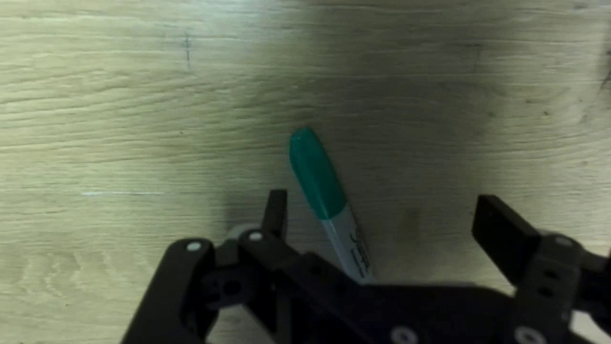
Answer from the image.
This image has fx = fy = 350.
Operator: From where this photo was taken, how far away is the green-capped marker at pixel 332,203, in centimeters? Roughly is fine. Answer in JSON.
Robot: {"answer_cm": 20}
Operator: distance from camera to the point at 26,217, in centimeters? Roughly is fine. Answer in JSON.
Robot: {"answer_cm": 20}
Operator: What is the direct line distance between the point at 477,139 and the point at 356,194, in centimeters? Roughly is fine. Answer in JSON.
Robot: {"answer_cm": 8}
Operator: So how far away from us is the point at 204,158 in this picture, in centimeters? Roughly is fine. Answer in JSON.
Robot: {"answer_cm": 20}
Operator: How much distance separates the camera from the point at 356,194, in centimeters? Roughly is fine. Answer in JSON.
Robot: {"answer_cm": 22}
Operator: Could you tell me how far apart the green-capped marker at pixel 332,203 and the point at 247,163 really are, in centimeters? Roughly is fine. Answer in JSON.
Robot: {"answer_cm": 5}
Operator: What's the depth to the point at 477,139, in centimeters? Roughly is fine. Answer in JSON.
Robot: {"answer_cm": 22}
Operator: So how far away from us is the point at 366,190 in this picture, in centimeters? Roughly is fine. Answer in JSON.
Robot: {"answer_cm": 22}
